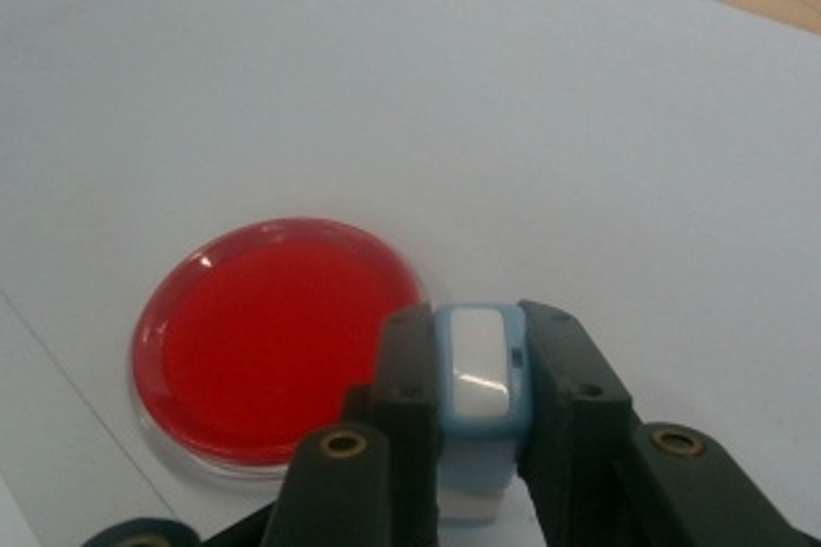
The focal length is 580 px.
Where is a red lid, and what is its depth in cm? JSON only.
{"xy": [265, 313], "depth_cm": 15.7}
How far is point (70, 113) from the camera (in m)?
0.237
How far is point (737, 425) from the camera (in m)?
0.145
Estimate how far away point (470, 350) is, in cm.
9.1
